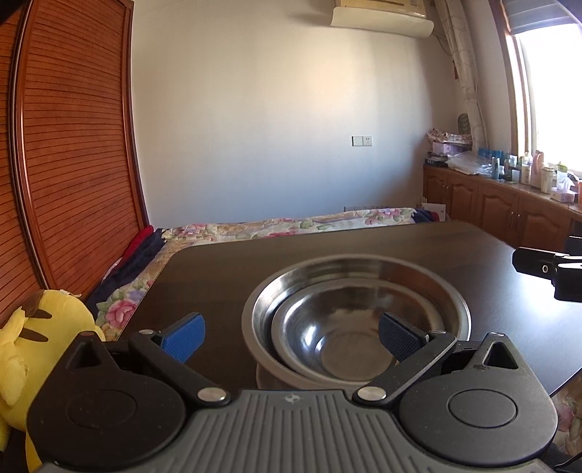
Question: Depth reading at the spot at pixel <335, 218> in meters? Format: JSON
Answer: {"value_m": 1.4}

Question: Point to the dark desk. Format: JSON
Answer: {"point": [218, 277]}

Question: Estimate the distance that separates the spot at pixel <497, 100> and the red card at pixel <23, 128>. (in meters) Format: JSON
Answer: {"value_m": null}

